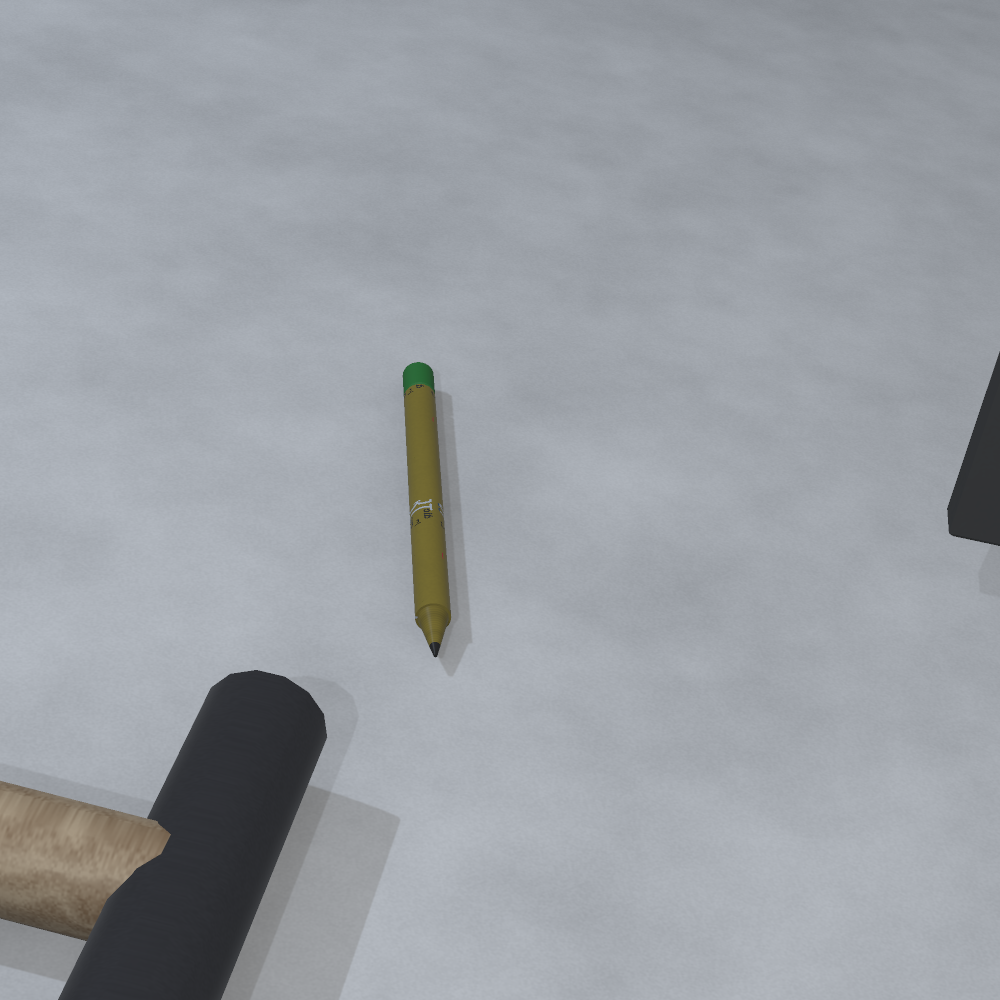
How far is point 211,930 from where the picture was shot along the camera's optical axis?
40.8 centimetres

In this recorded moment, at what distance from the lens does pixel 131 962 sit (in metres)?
0.394

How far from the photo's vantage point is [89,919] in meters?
0.418

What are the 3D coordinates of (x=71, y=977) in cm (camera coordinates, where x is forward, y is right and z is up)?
(39.8, -7.5, -8.4)

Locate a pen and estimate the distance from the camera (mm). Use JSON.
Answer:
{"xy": [426, 505], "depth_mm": 559}

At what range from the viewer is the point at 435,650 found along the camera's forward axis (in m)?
0.517

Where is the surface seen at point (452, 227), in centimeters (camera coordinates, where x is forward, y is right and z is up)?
(70.5, -1.5, 8.5)

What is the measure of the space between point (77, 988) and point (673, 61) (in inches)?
21.21

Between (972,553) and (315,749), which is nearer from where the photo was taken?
(315,749)

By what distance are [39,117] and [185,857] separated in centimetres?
36.7

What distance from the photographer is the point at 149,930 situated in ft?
1.315

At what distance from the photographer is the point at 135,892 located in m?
0.410

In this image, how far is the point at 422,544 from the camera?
0.546 metres

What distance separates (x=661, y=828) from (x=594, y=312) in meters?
0.227

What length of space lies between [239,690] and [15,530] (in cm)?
10.2

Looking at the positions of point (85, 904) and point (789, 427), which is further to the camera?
point (789, 427)

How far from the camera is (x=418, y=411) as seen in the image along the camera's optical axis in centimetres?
59.6

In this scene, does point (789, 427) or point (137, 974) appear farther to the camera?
point (789, 427)
